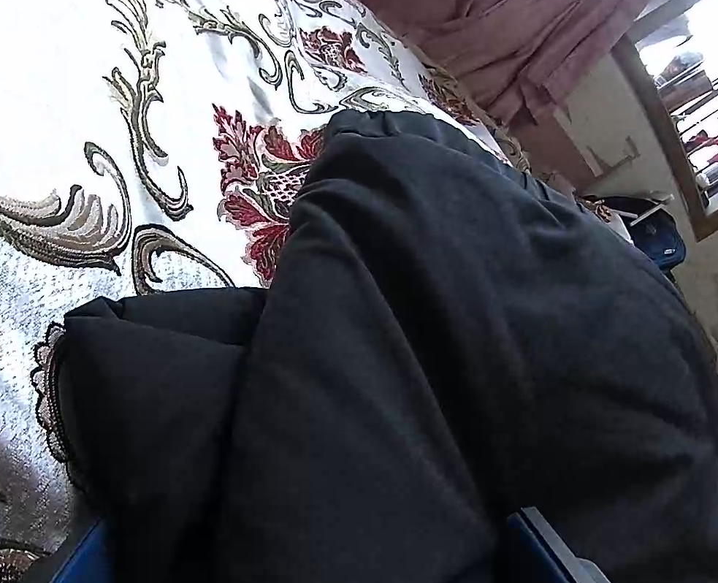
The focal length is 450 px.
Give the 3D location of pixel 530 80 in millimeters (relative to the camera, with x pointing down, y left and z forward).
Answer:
(-533, -422, 969)

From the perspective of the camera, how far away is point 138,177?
0.488ft

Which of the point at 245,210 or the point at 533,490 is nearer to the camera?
the point at 533,490

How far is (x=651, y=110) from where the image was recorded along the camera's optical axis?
108.6 cm

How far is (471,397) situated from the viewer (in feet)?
0.375

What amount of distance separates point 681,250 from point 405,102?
115.6cm

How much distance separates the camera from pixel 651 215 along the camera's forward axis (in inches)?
47.17

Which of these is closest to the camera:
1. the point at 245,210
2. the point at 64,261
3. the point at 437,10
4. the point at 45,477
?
the point at 45,477

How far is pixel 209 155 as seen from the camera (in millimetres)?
205

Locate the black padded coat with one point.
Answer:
[432, 422]

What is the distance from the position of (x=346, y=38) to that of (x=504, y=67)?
1.813 feet

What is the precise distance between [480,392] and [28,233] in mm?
123

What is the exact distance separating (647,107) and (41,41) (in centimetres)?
146.0

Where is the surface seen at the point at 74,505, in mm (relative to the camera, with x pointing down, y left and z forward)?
(46, 64, 79)

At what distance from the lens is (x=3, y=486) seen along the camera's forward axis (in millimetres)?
62

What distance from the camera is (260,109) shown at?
27.6cm

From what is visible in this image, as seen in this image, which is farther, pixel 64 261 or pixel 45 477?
pixel 64 261

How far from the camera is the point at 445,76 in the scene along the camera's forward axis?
0.920 metres
